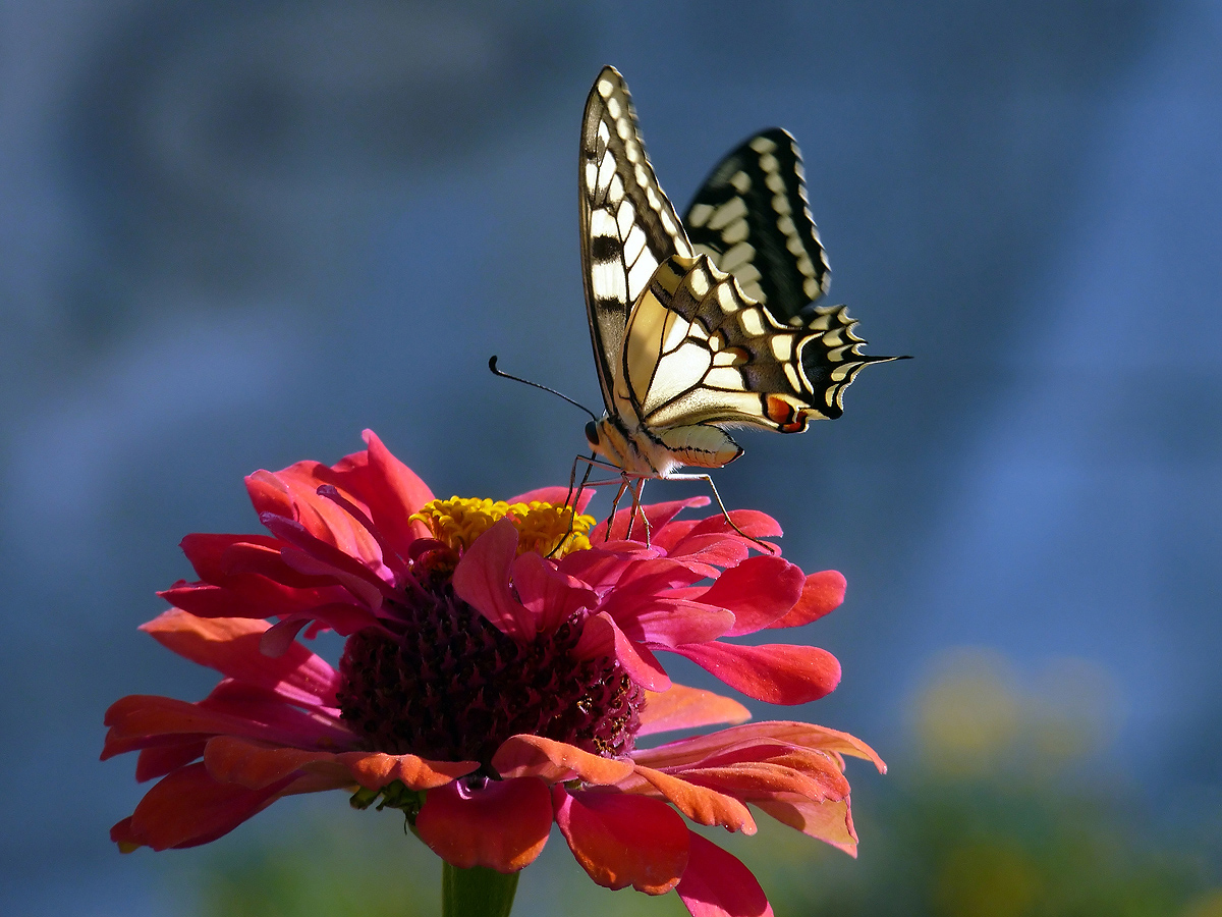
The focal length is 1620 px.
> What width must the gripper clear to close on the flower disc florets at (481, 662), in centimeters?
approximately 2.8 cm
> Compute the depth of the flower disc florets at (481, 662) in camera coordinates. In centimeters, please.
approximately 15.0 cm
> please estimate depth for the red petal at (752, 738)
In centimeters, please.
approximately 15.8 cm
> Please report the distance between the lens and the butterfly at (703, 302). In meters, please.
approximately 0.174 m
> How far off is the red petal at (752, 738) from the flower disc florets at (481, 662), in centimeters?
approximately 2.8 cm
